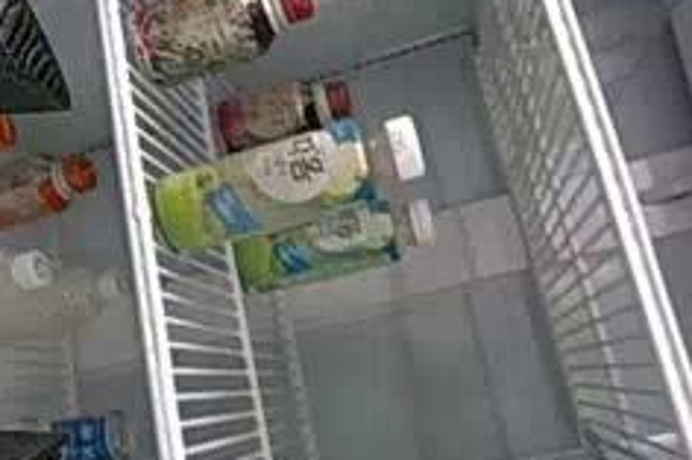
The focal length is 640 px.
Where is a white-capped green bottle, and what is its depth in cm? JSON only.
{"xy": [356, 241], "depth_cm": 54.6}
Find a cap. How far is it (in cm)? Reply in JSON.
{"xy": [30, 265], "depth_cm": 50.9}
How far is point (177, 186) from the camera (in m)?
0.423
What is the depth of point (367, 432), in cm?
69.0
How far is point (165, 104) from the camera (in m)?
0.517
